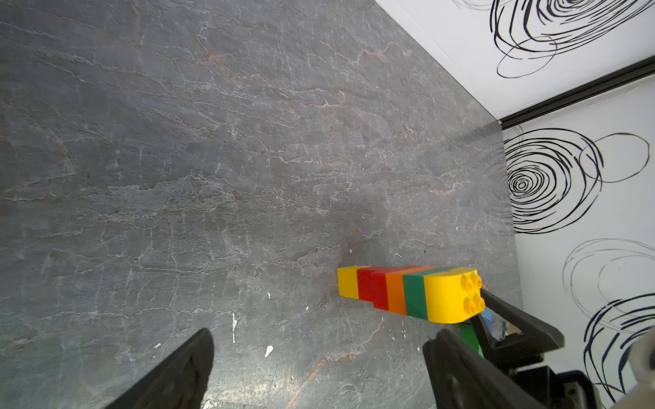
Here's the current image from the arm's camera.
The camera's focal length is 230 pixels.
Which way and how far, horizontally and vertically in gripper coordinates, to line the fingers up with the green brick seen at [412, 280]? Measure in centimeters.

Right: 7.2 cm, then down: 4.6 cm.

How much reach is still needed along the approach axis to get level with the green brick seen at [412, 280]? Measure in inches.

Approx. 3.1 in.

